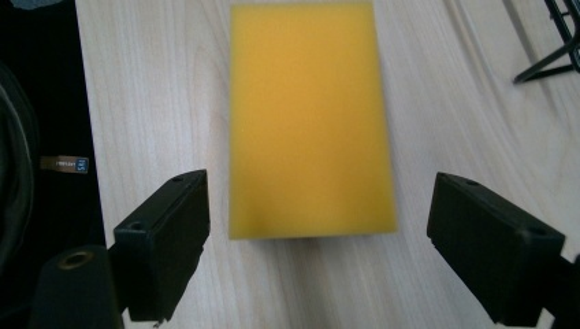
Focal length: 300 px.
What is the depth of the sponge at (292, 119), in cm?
13.3
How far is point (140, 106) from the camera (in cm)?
16.8
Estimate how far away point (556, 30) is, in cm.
17.5
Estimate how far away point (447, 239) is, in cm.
7.7
